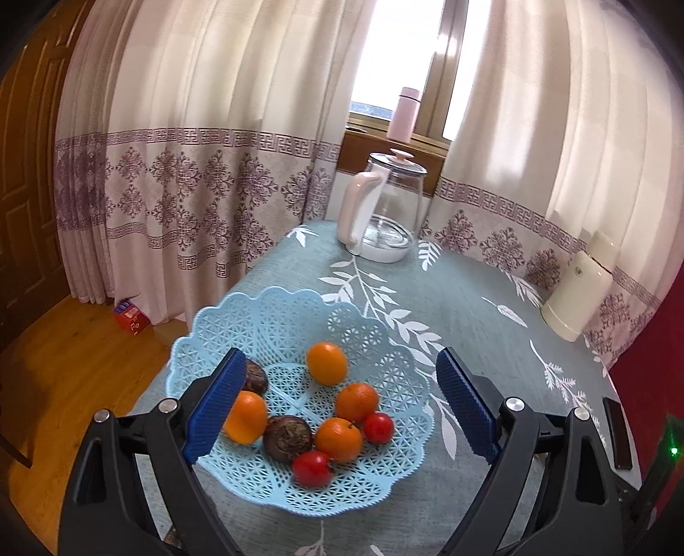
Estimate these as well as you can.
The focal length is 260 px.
Comparing the point at (x=266, y=335) and the point at (x=451, y=212), the more distant object is the point at (x=451, y=212).
Seen from the camera, the point at (x=368, y=307) lies at a depth of 36.9 centimeters.
The direct distance between the point at (x=293, y=362) and the point at (x=266, y=335) works out to 4.0 centimeters.
Relative to the camera, the point at (x=440, y=121) sits at a depth of 65.1 centimeters.
The point at (x=293, y=362) has a depth from the camera of 26.1 centimeters.
The additional distance from the camera to the point at (x=391, y=288), beyond the point at (x=329, y=423), is 24.2 centimeters.
